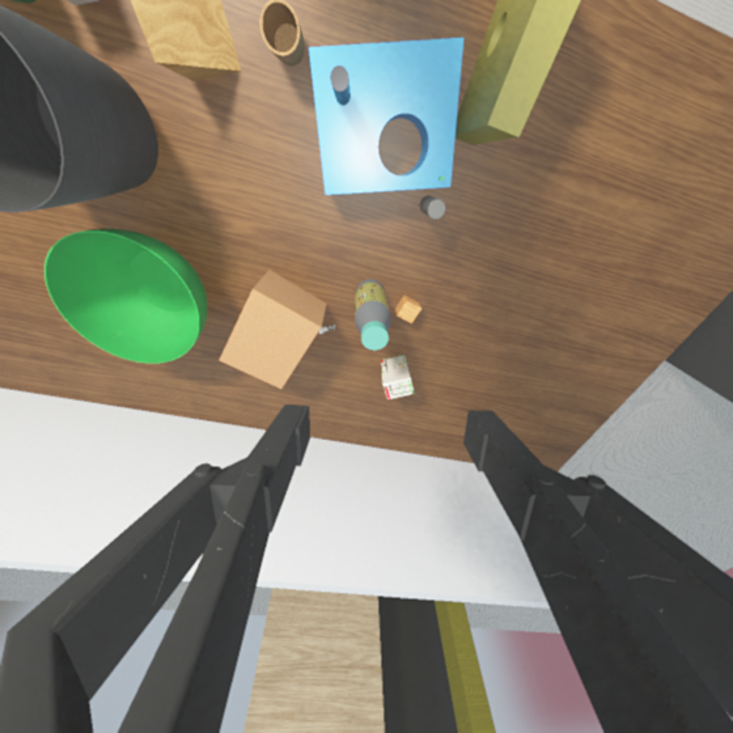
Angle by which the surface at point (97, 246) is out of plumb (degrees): 27 deg
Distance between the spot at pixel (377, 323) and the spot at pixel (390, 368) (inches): 6.7 in
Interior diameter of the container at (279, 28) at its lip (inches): 1.2 in
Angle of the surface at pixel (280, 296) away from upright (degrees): 1 deg
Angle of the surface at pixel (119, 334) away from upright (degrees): 15 deg
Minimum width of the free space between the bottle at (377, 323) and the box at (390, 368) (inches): 3.9 in
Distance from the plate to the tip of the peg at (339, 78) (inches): 2.8 in
